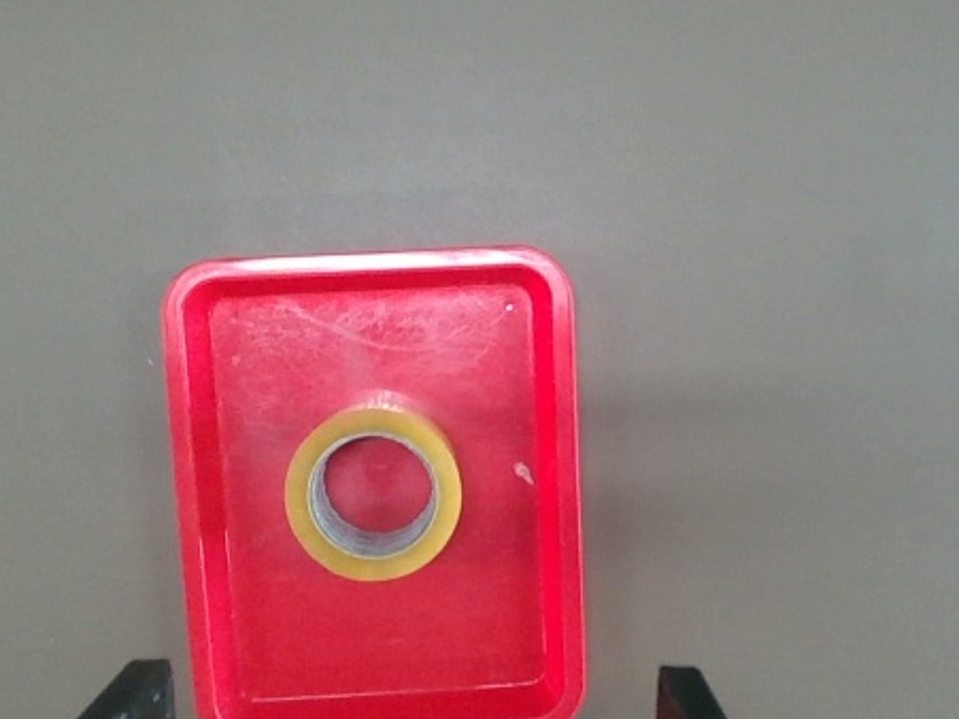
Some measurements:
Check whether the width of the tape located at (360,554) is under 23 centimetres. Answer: Yes
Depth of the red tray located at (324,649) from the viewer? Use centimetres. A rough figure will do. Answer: 58
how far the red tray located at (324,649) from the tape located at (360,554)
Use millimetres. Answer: 100
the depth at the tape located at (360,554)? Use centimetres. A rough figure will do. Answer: 53
